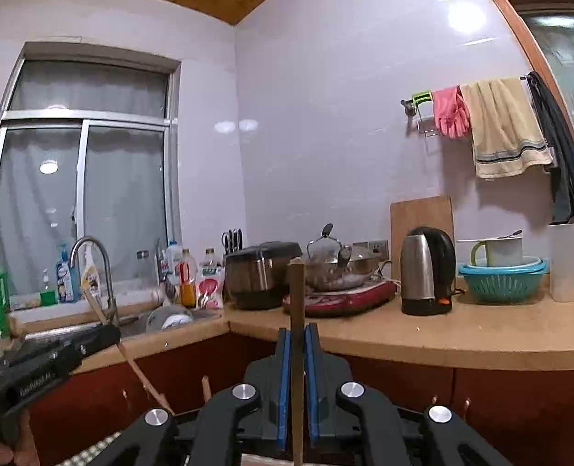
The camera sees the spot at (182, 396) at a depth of 0.7 metres.
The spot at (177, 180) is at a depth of 1.5 metres.
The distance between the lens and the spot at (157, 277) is 1.3 metres.
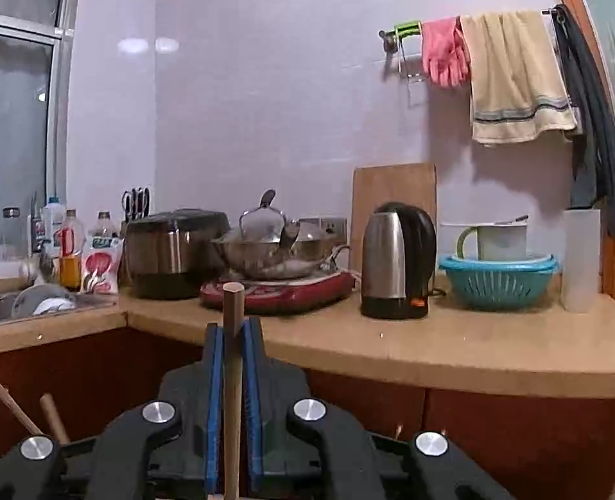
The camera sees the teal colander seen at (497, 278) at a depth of 0.7 metres.
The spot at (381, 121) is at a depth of 1.1 metres.
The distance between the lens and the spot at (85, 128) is 1.3 metres.
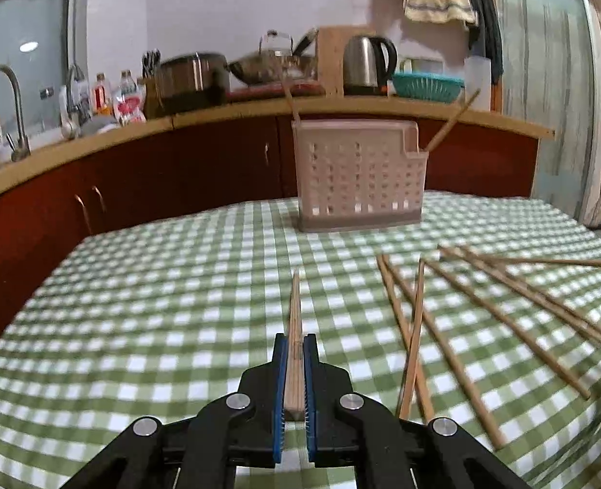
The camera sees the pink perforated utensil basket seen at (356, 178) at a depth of 0.4 metres.
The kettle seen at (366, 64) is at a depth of 0.8 metres.
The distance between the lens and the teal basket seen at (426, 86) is 0.9 metres.
